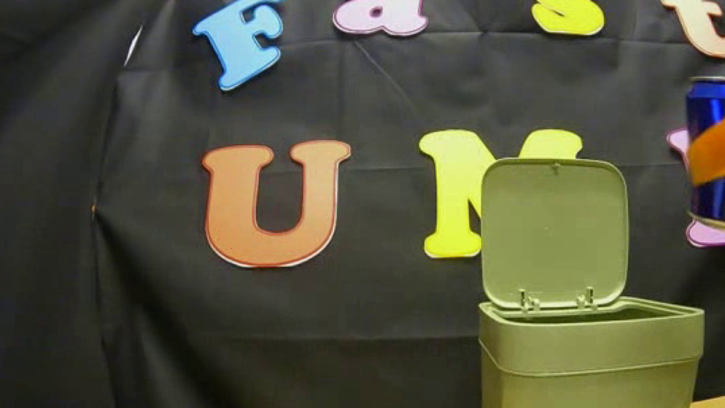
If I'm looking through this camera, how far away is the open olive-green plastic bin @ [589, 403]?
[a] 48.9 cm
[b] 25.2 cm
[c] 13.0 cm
b
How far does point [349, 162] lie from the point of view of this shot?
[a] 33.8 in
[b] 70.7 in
a
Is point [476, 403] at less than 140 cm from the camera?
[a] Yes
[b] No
a
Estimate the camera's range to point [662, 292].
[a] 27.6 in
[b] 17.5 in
a
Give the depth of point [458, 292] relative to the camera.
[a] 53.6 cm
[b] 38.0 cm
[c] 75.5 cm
c
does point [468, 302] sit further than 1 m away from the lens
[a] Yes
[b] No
b
